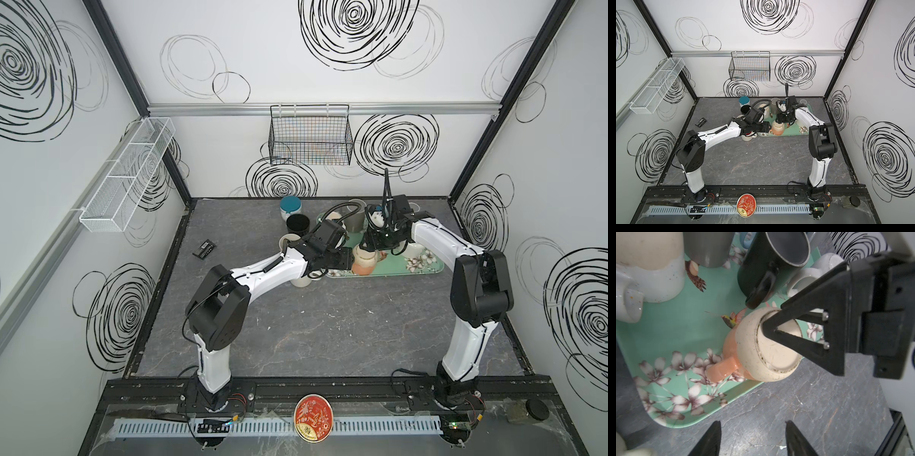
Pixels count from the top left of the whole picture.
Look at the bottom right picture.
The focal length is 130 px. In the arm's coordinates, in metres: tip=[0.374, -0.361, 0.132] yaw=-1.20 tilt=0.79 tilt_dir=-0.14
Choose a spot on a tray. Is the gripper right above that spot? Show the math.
Tray: pixel (657, 337)
Spot straight below the gripper: (718, 404)
Error right in the image ~ -0.082 m
Error up in the image ~ 0.084 m
Image right, in the arm's axes = (cos(yaw), sin(yaw)) = (cos(-1.20), sin(-1.20)) = (0.362, -0.932)
Image up, in the arm's axes = (-sin(yaw), cos(yaw)) = (0.932, 0.362)
Move = error right * image right + error up * image up = -0.082 * (0.362, -0.932) + 0.084 * (0.932, 0.362) = (0.049, 0.107) m
Target = tip + move = (0.374, -0.361) + (0.049, 0.107) = (0.423, -0.254) m
Length of the move = sqrt(0.049**2 + 0.107**2) = 0.118 m
Lined up (within 0.02 m)? 0.118 >= 0.02, so no
